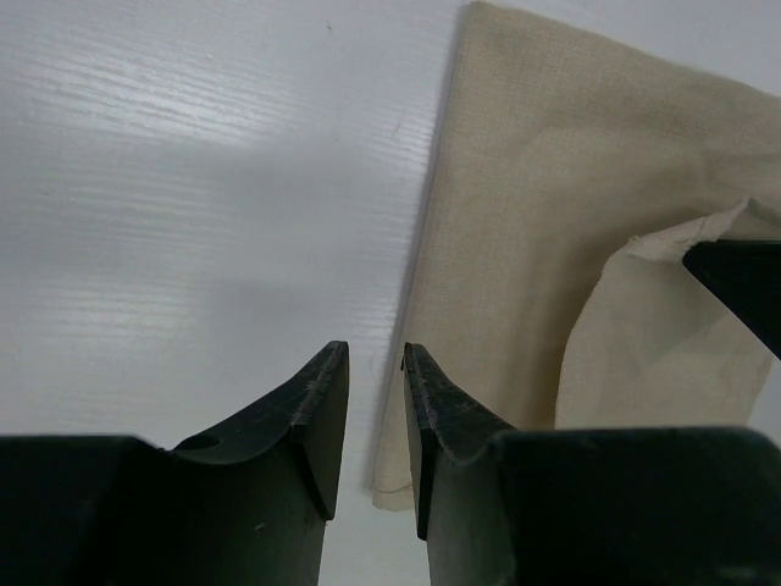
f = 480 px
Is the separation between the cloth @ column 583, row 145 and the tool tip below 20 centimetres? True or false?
true
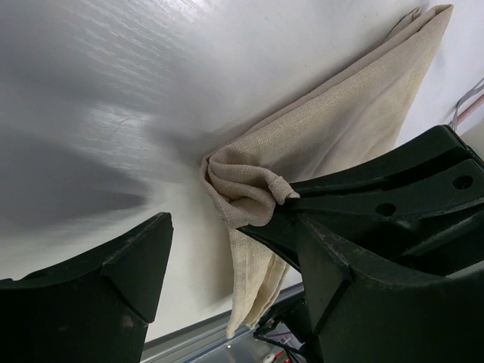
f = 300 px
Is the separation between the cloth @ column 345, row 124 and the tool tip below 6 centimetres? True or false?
false
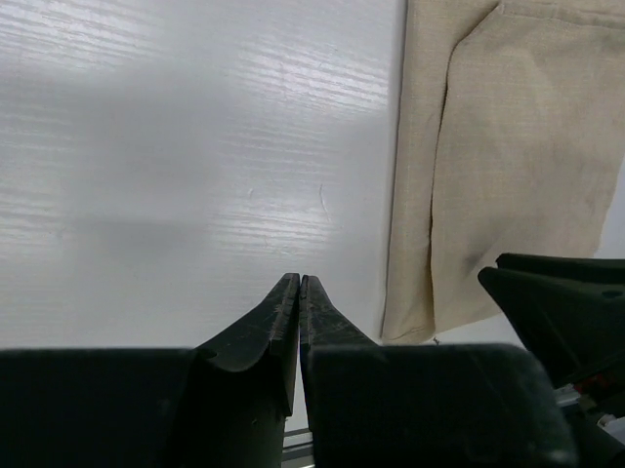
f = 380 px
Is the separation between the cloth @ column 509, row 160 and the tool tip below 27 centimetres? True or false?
true
